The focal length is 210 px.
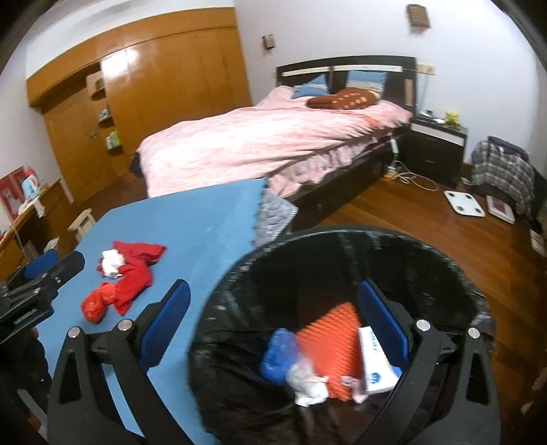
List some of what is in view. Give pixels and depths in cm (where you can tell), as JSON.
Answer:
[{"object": "orange ribbed sheet", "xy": [332, 332], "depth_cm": 28.1}, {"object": "black bin", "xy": [342, 240], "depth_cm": 30.2}, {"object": "white scale", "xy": [463, 204]}, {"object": "dark nightstand", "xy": [438, 147], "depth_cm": 113.7}, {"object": "pink cover", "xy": [260, 144], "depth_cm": 81.2}]

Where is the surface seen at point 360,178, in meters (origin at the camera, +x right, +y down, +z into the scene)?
(0.539, -0.290, 1.224)

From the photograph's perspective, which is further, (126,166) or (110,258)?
(126,166)

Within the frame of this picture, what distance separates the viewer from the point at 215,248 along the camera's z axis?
1.133 feet

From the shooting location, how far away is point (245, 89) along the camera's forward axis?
10.074 ft

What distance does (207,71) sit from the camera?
253.1 cm

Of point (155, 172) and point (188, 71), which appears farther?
point (188, 71)

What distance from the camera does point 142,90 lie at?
2.076 meters

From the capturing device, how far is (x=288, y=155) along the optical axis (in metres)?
0.842

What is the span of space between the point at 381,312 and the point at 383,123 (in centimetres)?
147.4

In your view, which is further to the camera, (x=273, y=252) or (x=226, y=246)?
(x=226, y=246)

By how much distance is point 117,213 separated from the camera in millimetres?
549

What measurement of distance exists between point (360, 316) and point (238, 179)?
0.602 metres

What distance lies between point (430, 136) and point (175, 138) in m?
1.842

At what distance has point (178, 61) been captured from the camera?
217.0 centimetres

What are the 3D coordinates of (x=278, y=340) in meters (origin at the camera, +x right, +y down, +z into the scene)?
(0.005, 0.171, 0.277)

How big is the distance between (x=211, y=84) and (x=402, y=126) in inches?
111.70

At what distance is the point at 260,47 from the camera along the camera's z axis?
2.355m
